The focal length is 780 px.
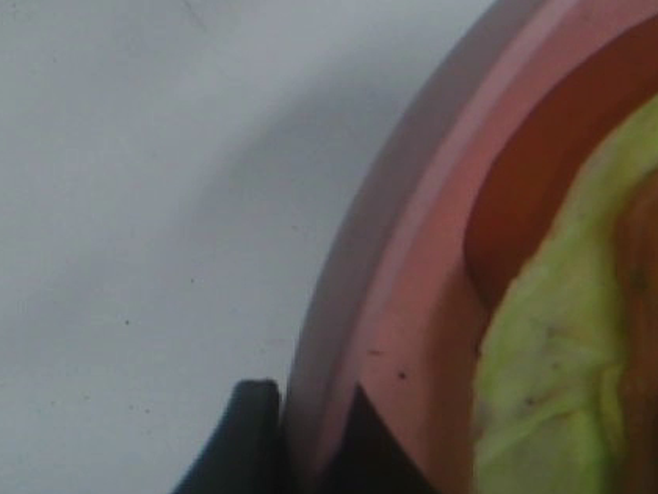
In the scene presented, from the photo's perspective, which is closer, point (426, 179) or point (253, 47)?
point (426, 179)

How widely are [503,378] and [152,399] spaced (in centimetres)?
18.6

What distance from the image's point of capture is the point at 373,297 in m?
0.091

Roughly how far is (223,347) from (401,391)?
0.581 ft

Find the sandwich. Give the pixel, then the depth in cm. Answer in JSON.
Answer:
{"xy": [636, 406], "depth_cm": 12.3}

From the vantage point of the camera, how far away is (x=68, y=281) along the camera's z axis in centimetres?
25.5

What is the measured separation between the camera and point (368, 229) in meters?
0.096

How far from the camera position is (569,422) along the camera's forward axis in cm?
12.4

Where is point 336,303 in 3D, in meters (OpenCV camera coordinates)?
(0.001, 0.007, 0.097)

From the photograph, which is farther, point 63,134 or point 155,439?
point 155,439

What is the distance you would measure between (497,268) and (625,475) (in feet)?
0.125

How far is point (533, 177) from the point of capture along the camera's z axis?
0.390 feet

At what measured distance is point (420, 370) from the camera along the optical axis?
4.92 inches

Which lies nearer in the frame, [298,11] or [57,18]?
[57,18]

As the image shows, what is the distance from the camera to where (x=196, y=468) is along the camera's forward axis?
89 mm

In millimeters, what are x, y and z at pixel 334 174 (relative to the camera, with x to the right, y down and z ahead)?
(2, -28, 308)

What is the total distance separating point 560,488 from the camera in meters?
0.127

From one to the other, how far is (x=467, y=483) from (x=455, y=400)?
0.014m
